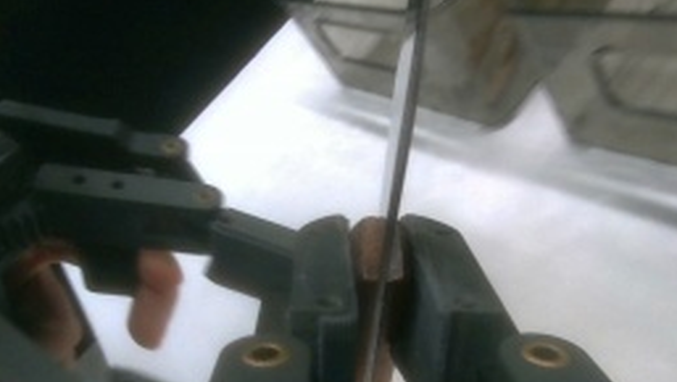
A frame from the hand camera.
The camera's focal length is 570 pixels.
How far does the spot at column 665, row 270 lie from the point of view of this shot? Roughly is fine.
Looks like 8 inches.

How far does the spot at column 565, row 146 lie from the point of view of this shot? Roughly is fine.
Looks like 10 inches.

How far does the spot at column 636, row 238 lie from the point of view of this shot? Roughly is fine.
Looks like 8 inches.

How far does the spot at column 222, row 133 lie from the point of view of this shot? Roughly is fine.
Looks like 18 inches.

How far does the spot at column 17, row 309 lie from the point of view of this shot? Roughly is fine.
Looks like 7 inches.

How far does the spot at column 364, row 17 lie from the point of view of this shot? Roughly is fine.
Looks like 11 inches.

